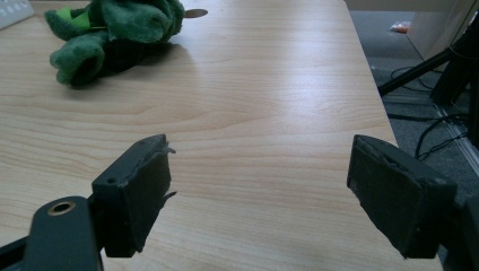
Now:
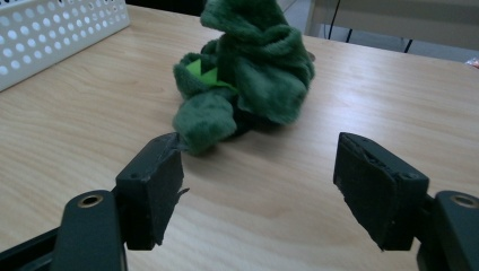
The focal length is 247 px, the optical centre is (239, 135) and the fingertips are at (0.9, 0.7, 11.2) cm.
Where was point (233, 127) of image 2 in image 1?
[98, 50]
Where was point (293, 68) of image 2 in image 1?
[150, 0]
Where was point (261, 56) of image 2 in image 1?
out of view
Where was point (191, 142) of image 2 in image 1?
[61, 68]
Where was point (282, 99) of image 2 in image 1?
[139, 22]
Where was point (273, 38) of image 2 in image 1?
out of view
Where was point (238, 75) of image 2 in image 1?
[104, 12]
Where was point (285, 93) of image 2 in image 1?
[140, 16]
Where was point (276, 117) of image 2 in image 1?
[134, 37]
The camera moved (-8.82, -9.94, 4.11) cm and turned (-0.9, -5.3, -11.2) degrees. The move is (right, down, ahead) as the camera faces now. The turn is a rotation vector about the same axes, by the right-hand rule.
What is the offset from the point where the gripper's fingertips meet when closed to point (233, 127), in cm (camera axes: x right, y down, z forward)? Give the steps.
In image 1: (98, 50)
Lens distortion: small
With the camera's turn undone = (98, 50) rotated by (0.9, 5.3, 11.2) degrees = (144, 27)
Parallax in y = 27 − 127 = -100 px
Pixels from centre = 27 − 135 = -108 px
Depth = (focal length × move down − pixels from centre × move ahead) ÷ parallax = (247 × (-9.94) − (-108) × 4.11) ÷ (-100) = (-2455.18 − (-443.88)) ÷ (-100) = -2011.3 ÷ (-100) = 20.1 cm
Right of the camera = (x − centre x) × depth ÷ focal length = (233 − 239) × 20.1 ÷ 247 = -0.5 cm
Down from the camera = (y − centre y) × depth ÷ focal length = (127 − 135) × 20.1 ÷ 247 = -0.7 cm
Offset = (right, down, depth) − fingertips = (-0.5, -0.7, 20.1) − (0.9, 0.7, 11.2) = (-1.4, -1.4, 8.9) cm
Between the fingers? no
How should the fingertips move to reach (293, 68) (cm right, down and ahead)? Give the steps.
In image 1: (150, 0)
Lens distortion: small
With the camera's turn undone = (150, 0) rotated by (0.9, 5.3, 11.2) degrees = (202, -14)
Parallax in x = 202 − 293 = -91 px
Pixels from centre = 202 − 239 = -37 px
Depth = (focal length × move right − pixels from centre × move ahead) ÷ parallax = (247 × (-8.82) − (-37) × 4.11) ÷ (-91) = (-2178.54 − (-152.07)) ÷ (-91) = -2026.47 ÷ (-91) = 22.3 cm
Right of the camera = (x − centre x) × depth ÷ focal length = (293 − 239) × 22.3 ÷ 247 = 4.9 cm
Down from the camera = (y − centre y) × depth ÷ focal length = (68 − 135) × 22.3 ÷ 247 = -6.0 cm
Offset = (right, down, depth) − fingertips = (4.9, -6.0, 22.3) − (0.9, 0.7, 11.2) = (4.0, -6.7, 11.1) cm
Between the fingers? no
